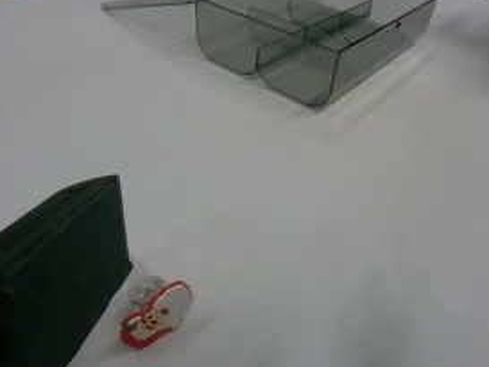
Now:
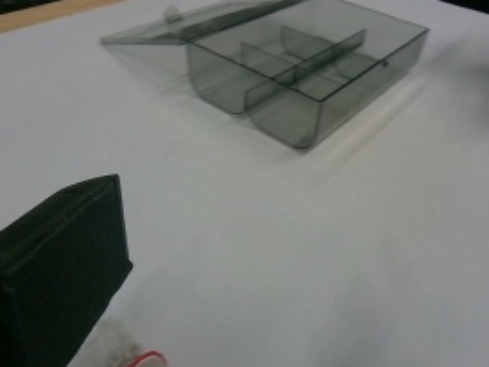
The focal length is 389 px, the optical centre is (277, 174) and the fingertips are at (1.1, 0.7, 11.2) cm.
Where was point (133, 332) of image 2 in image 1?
[155, 270]
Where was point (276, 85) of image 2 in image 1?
[291, 41]
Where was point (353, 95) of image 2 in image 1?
[367, 55]
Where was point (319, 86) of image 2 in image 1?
[333, 44]
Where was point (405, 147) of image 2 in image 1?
[419, 108]
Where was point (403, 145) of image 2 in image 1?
[417, 106]
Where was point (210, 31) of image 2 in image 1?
out of view
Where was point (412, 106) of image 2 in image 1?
[423, 71]
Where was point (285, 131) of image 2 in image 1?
[298, 90]
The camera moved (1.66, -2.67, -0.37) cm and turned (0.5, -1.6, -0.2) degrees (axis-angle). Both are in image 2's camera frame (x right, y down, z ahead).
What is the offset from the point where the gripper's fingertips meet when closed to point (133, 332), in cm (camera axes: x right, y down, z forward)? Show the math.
Match in image 1: (155, 270)
Lens distortion: small
Without the rotation = (155, 270) rotated by (-0.5, 1.6, 0.2) degrees = (166, 272)
Parallax in y = 272 − 332 = -60 px
Pixels from centre = 272 − 174 = 98 px
Depth = (focal length × move down − pixels from centre × move ahead) ÷ parallax = (389 × (-2.67) − 98 × (-0.37)) ÷ (-60) = (-1038.63 − (-36.26)) ÷ (-60) = -1002.37 ÷ (-60) = 16.7 cm
Right of the camera = (x − centre x) × depth ÷ focal length = (133 − 277) × 16.7 ÷ 389 = -6.2 cm
Down from the camera = (y − centre y) × depth ÷ focal length = (332 − 174) × 16.7 ÷ 389 = 6.8 cm
Offset = (right, down, depth) − fingertips = (-6.2, 6.8, 16.7) − (1.1, 0.7, 11.2) = (-7.3, 6.1, 5.5) cm
Between the fingers? no
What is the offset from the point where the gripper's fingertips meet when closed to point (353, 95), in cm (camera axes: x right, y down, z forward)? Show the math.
Match in image 1: (367, 55)
Lens distortion: small
Without the rotation = (367, 55) rotated by (-0.5, 1.6, 0.2) degrees = (379, 58)
Parallax in y = 58 − 95 = -37 px
Pixels from centre = 58 − 174 = -116 px
Depth = (focal length × move down − pixels from centre × move ahead) ÷ parallax = (389 × (-2.67) − (-116) × (-0.37)) ÷ (-37) = (-1038.63 − 42.92) ÷ (-37) = -1081.55 ÷ (-37) = 29.2 cm
Right of the camera = (x − centre x) × depth ÷ focal length = (353 − 277) × 29.2 ÷ 389 = 5.7 cm
Down from the camera = (y − centre y) × depth ÷ focal length = (95 − 174) × 29.2 ÷ 389 = -5.9 cm
Offset = (right, down, depth) − fingertips = (5.7, -5.9, 29.2) − (1.1, 0.7, 11.2) = (4.6, -6.6, 18.0) cm
Between the fingers? no
